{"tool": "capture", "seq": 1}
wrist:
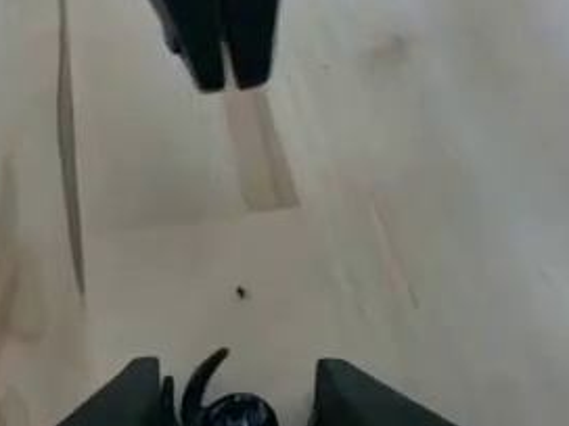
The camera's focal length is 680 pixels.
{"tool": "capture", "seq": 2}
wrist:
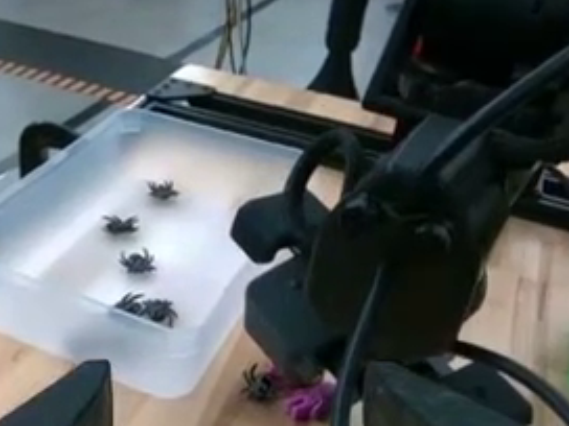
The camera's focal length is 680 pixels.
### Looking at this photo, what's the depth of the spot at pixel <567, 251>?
62.4 cm

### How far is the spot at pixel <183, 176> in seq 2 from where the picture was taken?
63.6 cm

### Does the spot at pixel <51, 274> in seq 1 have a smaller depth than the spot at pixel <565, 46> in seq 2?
yes

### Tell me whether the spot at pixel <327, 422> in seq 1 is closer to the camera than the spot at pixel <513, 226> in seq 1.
yes

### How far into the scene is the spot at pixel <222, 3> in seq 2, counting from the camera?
398.9 cm

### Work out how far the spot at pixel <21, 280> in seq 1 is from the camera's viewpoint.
11.9 cm

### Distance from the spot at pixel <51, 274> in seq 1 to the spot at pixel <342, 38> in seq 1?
9.1 cm

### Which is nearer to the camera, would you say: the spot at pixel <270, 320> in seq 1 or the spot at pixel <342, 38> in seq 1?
the spot at pixel <270, 320> in seq 1

